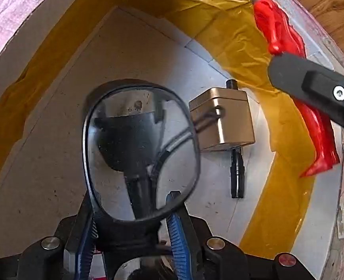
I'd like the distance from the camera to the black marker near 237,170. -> 25.4 cm
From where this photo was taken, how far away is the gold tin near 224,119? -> 21.2 cm
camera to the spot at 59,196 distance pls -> 17.6 cm
